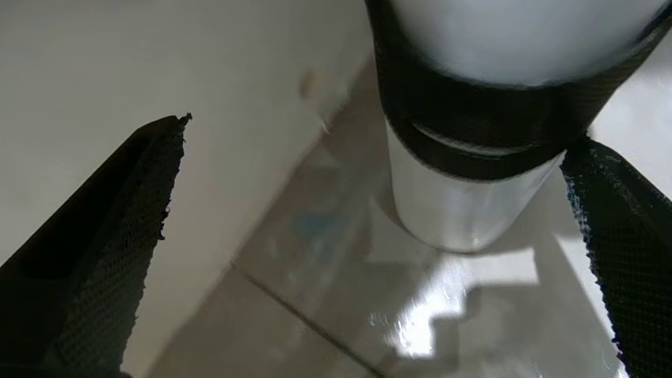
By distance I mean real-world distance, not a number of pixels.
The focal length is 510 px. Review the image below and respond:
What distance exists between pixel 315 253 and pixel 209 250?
0.152ft

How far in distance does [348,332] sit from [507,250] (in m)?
0.071

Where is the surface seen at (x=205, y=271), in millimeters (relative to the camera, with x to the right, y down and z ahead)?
(-56, 35, 218)

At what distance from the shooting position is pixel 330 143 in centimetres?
22.1

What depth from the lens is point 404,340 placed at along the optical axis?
20.1 cm

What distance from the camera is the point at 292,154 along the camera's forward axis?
0.226m

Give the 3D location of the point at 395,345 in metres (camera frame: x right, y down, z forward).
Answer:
(0.023, 0.061, 0.201)

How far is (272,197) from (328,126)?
0.040m

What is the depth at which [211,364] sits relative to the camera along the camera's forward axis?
21.0 centimetres

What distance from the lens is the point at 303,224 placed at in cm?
21.6

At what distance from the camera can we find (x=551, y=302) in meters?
0.195

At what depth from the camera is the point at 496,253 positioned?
7.94 inches

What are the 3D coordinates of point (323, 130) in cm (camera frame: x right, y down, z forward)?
(-0.6, -2.6, 22.3)

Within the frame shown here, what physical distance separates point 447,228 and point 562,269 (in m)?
0.055

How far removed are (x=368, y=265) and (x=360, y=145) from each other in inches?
2.00

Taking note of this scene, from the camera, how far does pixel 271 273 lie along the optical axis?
0.214m

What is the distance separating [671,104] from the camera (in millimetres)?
198

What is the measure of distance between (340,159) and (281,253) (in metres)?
0.047
